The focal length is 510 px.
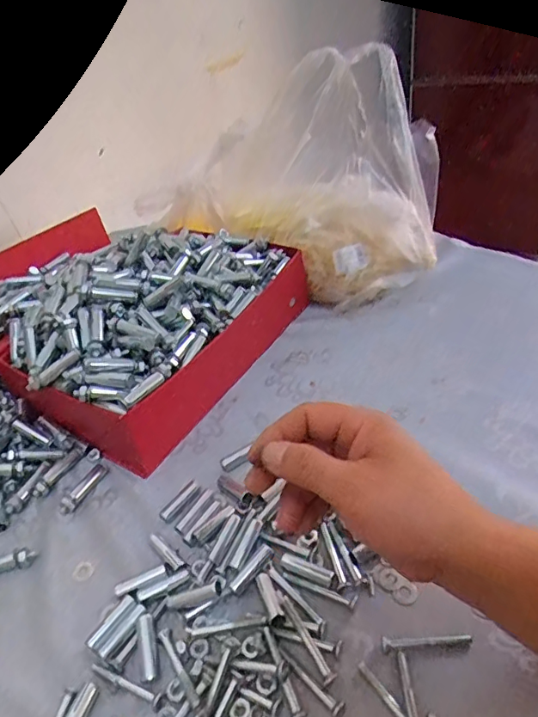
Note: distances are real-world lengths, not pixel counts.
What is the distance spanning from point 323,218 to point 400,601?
1.454ft

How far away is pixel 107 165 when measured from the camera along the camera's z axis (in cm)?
88.8

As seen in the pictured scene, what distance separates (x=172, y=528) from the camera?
41.0 centimetres

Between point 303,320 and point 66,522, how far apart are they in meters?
0.33

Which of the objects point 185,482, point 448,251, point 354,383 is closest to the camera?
point 185,482

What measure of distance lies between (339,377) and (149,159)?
0.64m

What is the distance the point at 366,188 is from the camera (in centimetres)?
59.2

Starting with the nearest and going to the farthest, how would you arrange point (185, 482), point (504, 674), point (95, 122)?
point (504, 674), point (185, 482), point (95, 122)

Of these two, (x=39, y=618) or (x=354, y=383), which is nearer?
(x=39, y=618)

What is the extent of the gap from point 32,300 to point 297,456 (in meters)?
0.38

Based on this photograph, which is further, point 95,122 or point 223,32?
point 223,32

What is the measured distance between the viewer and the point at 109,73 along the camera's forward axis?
2.850ft

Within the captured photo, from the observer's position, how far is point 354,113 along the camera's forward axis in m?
0.58

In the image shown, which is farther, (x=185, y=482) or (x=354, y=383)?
(x=354, y=383)

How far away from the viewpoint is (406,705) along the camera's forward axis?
0.30 meters

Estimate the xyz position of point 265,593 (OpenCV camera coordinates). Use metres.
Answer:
(-0.003, 0.163, 0.355)

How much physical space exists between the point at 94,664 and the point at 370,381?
346mm

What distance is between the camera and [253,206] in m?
0.70

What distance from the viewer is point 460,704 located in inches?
11.77

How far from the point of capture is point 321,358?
55.3 centimetres

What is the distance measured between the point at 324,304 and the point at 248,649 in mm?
385

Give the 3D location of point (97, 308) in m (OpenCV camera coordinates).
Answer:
(-0.160, -0.047, 0.477)

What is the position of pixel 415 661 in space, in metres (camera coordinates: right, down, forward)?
(0.091, 0.187, 0.316)
